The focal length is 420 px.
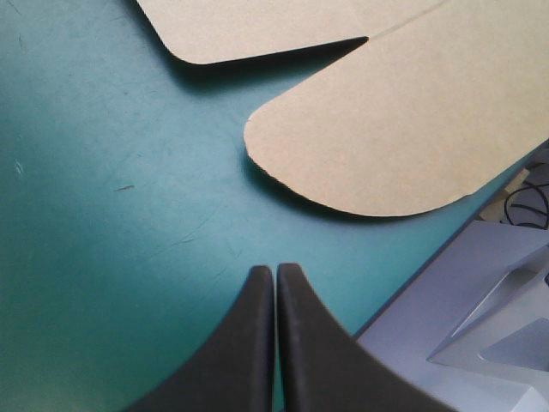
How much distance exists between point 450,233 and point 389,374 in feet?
0.57

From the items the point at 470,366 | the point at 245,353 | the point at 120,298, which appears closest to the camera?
the point at 245,353

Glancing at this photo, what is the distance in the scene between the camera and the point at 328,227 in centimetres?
21.7

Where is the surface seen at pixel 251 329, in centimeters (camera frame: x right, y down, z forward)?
(-0.4, 2.8, 8.3)

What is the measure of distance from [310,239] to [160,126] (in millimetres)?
97

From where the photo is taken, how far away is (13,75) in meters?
0.22

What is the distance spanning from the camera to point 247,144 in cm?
21.8

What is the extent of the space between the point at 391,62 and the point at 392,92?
1.9 centimetres

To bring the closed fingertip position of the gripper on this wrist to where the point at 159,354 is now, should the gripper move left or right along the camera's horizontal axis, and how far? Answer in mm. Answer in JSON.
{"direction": "left", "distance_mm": 52}

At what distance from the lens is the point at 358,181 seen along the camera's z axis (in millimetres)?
220

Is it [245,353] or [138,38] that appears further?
[138,38]

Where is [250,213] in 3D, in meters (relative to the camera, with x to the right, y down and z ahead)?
(-0.011, 0.014, 0.214)

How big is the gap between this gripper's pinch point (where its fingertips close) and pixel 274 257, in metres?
0.09

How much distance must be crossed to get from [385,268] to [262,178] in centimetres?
7.7

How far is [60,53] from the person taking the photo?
0.23 metres

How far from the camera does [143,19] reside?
0.780ft

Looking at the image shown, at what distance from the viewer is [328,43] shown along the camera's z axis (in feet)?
0.79

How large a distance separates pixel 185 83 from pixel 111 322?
125mm

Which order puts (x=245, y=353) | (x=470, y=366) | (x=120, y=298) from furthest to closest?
(x=470, y=366) → (x=120, y=298) → (x=245, y=353)

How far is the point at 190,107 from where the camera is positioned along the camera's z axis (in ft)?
0.74

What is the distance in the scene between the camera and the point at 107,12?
0.24 metres

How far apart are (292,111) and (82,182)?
4.41 inches

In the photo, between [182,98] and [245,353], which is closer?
[245,353]

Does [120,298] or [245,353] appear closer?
[245,353]

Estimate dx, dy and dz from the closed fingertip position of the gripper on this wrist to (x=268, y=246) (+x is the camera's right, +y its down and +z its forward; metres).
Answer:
(-0.003, -0.001, 0.091)

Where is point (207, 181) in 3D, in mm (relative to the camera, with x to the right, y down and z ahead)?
(-33, -2, 217)

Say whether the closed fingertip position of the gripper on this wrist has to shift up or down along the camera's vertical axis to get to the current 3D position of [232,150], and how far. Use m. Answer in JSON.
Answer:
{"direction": "up", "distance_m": 0.050}
